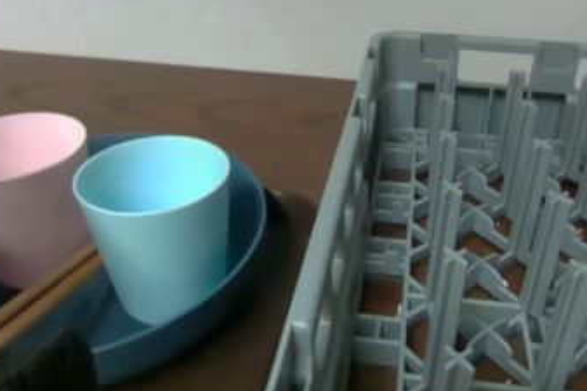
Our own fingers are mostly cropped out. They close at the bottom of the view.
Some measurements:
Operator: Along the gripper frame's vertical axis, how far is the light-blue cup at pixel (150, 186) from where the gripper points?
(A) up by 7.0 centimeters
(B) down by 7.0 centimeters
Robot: (B)
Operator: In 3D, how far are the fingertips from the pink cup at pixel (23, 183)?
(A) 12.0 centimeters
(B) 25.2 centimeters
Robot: (B)
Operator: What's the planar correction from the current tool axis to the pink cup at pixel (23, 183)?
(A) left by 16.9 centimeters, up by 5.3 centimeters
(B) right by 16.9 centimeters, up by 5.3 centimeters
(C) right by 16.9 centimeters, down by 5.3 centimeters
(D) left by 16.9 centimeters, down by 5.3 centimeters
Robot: (D)
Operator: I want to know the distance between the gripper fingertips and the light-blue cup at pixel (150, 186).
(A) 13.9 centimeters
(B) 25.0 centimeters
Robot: (B)
